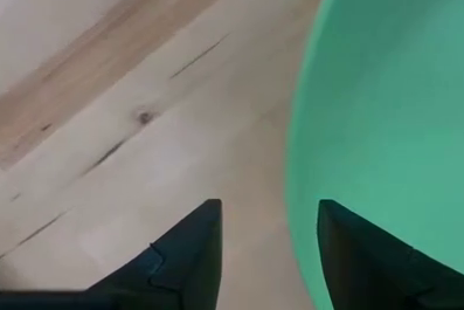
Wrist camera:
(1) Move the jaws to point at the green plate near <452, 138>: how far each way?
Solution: right: 69 mm, up: 13 mm
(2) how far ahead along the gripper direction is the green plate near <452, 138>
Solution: 37 mm
